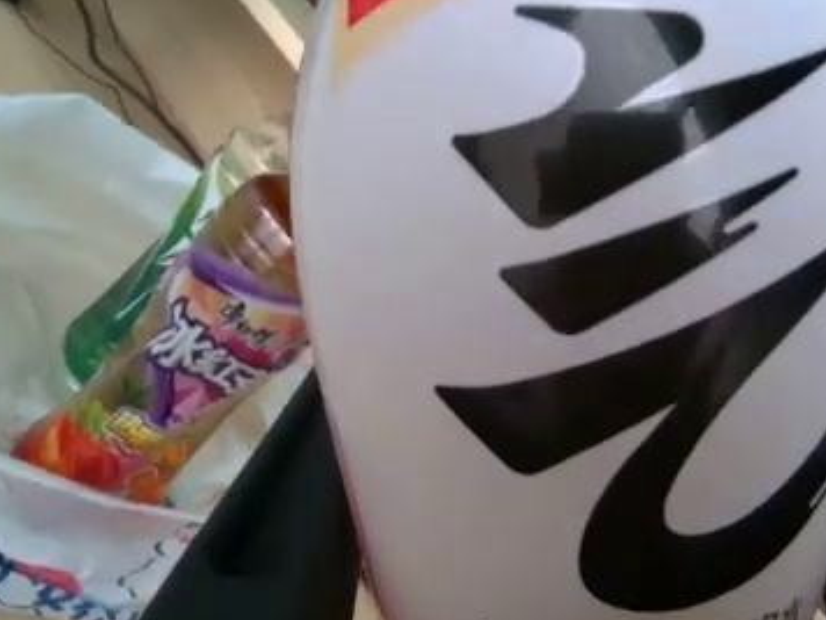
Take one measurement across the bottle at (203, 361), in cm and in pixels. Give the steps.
Physical size ≈ 4.5 cm
Endpoints: (144, 311), (243, 395)
Size in pixels = √((243 - 144)² + (395 - 311)²) = 130 px
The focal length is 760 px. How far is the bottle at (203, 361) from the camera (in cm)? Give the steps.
Depth = focal length · physical size / size in pixels = 760 · 4.5 / 130 = 26.3 cm
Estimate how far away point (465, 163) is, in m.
0.060
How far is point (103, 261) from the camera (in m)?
0.406
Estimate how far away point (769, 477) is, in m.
0.073
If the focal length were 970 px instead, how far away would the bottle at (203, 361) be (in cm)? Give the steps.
Depth = focal length · physical size / size in pixels = 970 · 4.5 / 130 = 33.6 cm
